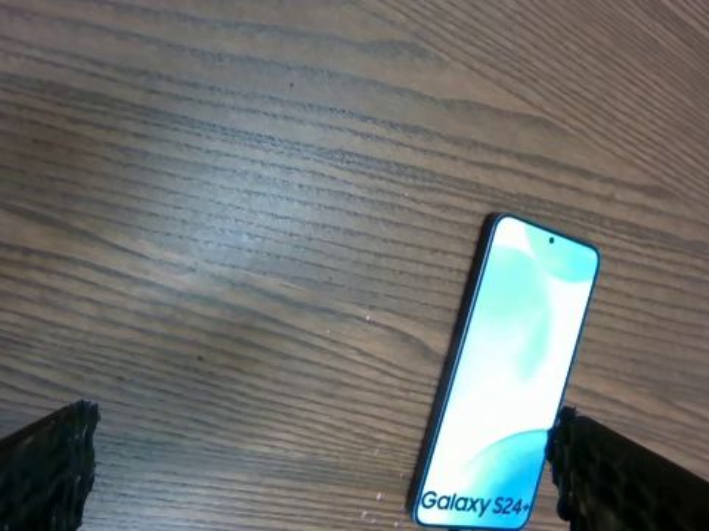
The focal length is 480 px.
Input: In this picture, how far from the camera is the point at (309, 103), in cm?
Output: 19.6 cm
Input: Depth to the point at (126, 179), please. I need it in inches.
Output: 6.7 in
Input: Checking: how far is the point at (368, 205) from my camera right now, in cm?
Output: 21.1 cm
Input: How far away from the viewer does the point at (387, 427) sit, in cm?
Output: 22.6 cm
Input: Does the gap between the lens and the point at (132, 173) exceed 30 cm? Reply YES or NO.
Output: NO
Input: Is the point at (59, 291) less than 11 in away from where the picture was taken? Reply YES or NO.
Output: YES
